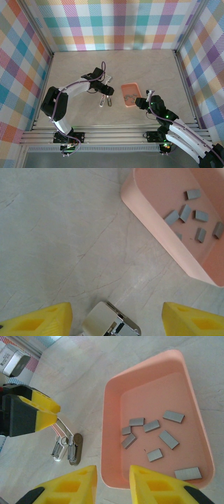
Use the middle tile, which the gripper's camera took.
Q1. Tell me how to nudge the arm so it's aiming right at the salmon tray seen at x=147, y=221. Report lengths in cm.
A1. right by 3.6, up by 3.4

Q2. Along the hand's up/down axis, how far is the staples seen at x=185, y=213 from the gripper's pointing line, in cm?
A2. up by 3.7

Q3. Report the distance the salmon tray seen at x=147, y=221 lies ahead of the fingertips along the gripper's heading. Report lengths in cm. Leave out the unit.
A3. 9.7

Q4. To center the gripper on the staples seen at x=185, y=213, go left or right?
A4. right

Q5. how far is the staples seen at x=185, y=213 in front of gripper along the direction its pointing
Report lengths in cm. Leave out the unit.
A5. 13.7

